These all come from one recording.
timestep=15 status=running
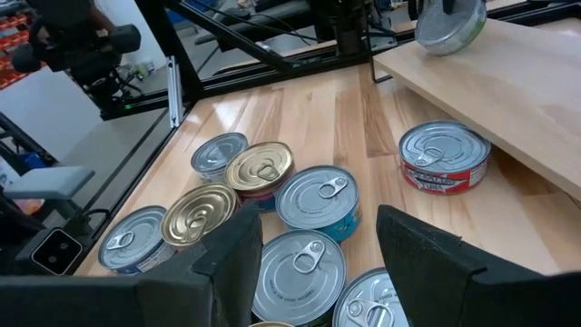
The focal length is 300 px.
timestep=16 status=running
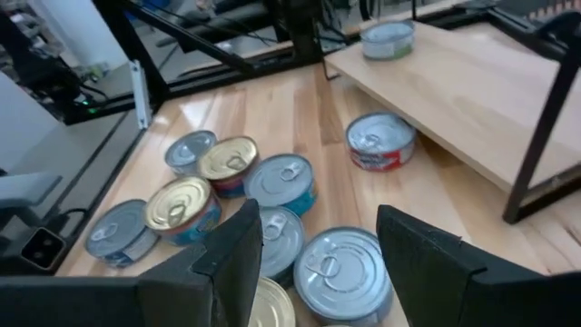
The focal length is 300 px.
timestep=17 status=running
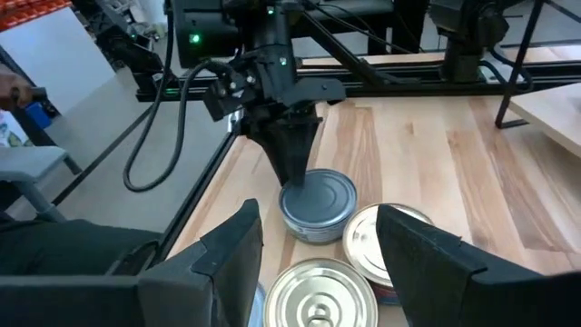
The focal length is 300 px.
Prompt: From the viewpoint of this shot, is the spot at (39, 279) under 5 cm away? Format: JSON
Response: {"value": true}

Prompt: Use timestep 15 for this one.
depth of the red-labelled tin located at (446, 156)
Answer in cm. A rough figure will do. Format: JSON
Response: {"value_cm": 29}

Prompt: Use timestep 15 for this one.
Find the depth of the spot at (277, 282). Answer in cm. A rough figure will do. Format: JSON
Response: {"value_cm": 24}

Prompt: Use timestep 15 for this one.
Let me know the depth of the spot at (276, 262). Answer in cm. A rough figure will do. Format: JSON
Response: {"value_cm": 25}

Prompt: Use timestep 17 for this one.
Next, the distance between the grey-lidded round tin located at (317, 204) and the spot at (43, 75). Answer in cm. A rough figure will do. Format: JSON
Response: {"value_cm": 307}

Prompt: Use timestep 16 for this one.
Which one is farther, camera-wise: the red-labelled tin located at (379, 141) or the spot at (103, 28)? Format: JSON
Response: {"value": "spot at (103, 28)"}

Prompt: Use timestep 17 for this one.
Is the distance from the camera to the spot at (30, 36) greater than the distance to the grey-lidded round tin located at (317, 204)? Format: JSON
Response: {"value": true}

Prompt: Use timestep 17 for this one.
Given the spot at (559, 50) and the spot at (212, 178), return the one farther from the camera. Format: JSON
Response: {"value": "spot at (559, 50)"}

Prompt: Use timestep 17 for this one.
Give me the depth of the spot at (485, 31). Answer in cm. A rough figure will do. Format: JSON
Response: {"value_cm": 42}

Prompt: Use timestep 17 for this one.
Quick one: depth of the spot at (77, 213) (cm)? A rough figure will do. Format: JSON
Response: {"value_cm": 161}

